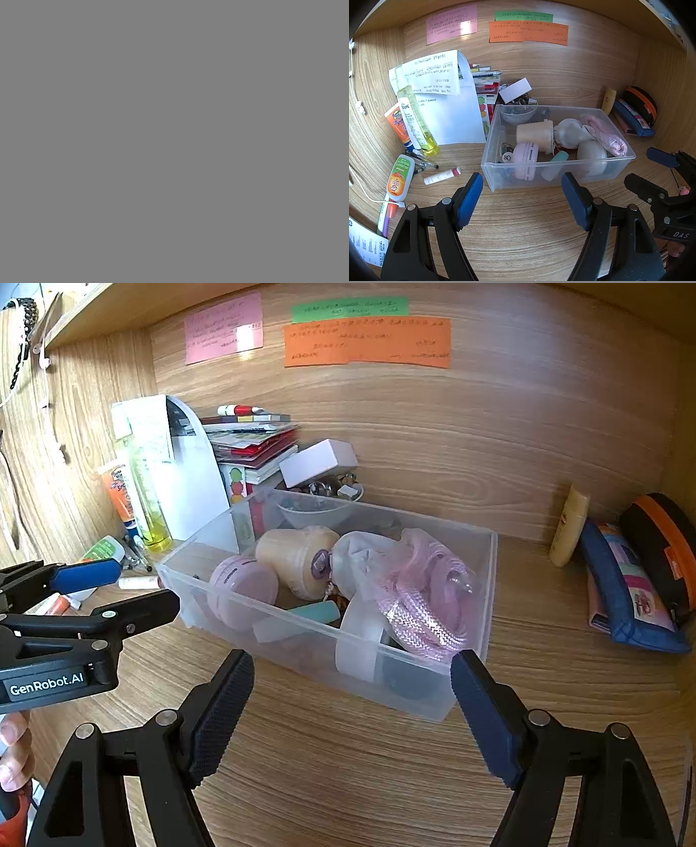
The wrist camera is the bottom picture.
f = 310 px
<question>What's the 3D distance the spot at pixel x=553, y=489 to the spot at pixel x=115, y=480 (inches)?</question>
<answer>23.9 inches</answer>
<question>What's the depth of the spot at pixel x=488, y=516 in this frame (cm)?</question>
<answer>37.4 centimetres</answer>
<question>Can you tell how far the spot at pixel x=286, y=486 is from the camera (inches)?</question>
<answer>14.5 inches</answer>
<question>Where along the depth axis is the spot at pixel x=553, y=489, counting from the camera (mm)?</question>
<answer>321 millimetres</answer>
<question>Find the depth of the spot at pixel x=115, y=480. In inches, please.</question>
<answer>13.9 inches</answer>
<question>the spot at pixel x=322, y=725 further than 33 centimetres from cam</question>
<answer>no</answer>
